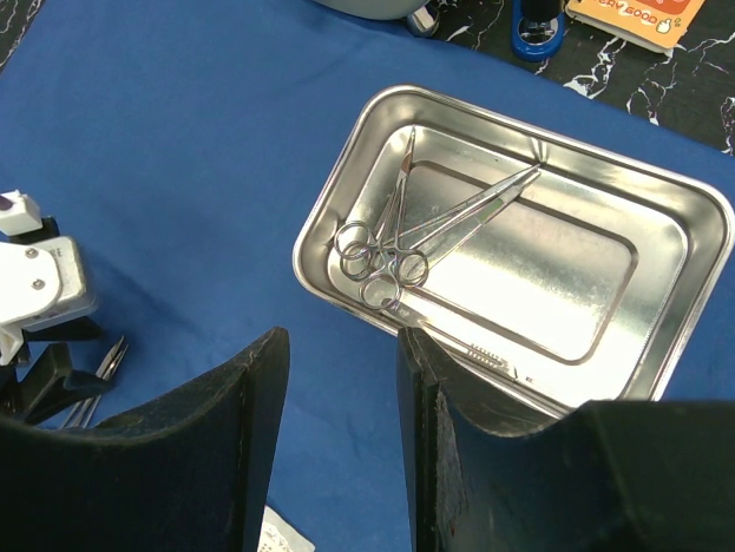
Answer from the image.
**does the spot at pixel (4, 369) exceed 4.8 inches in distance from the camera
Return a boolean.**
true

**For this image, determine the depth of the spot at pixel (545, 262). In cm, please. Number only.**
31.8

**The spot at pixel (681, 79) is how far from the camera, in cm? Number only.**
32.0

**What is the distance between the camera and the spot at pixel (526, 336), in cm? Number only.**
31.4

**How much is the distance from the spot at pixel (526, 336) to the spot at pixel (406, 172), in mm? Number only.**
148

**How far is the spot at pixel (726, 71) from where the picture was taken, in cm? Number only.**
31.3

